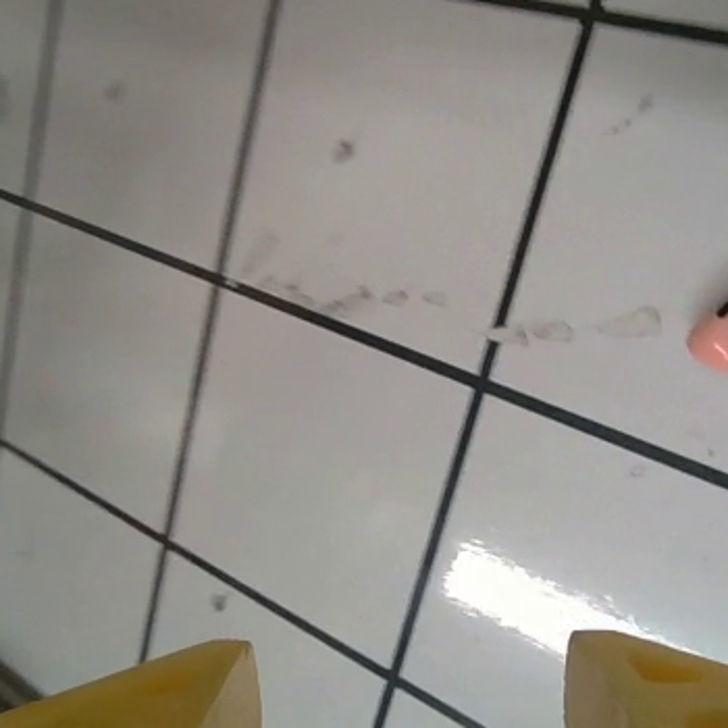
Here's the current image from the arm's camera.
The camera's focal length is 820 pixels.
> Is the tile @ (712, 165) lost if only the right half of the frame is kept?
(A) no
(B) yes
(A) no
> Should someone push the tile @ (712, 165) leftward, as the camera sees it, to bring it within the gripper's reach?
(A) yes
(B) no
(A) yes
> In OpenGL-style texture coordinates with v = 0 at the bottom of the image, which has the greater v, the tile @ (712, 165) or the earbud @ (726, 342)?
(A) the tile
(B) the earbud
(A) the tile
